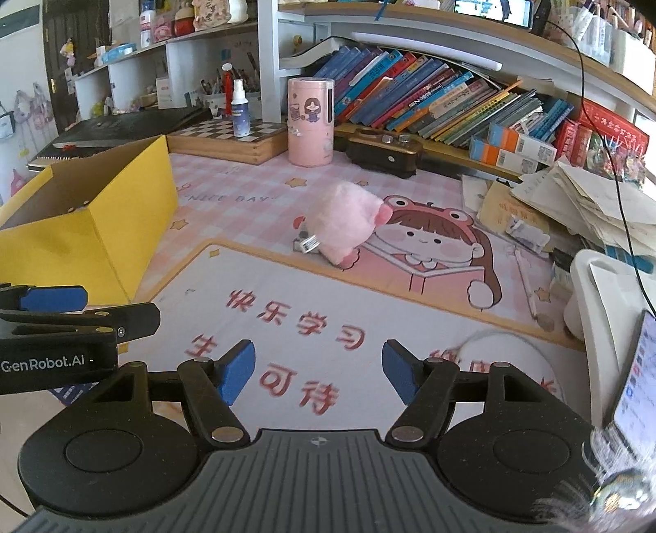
Turning the photo upside down by spinning it 180 degrees, on which side would the open yellow cardboard box @ [99, 234] appear, right or left?
A: left B: right
B
If the open yellow cardboard box @ [99, 234] is the target, which direction of camera turn would correct the aim, left or right?
A: right B: left
B
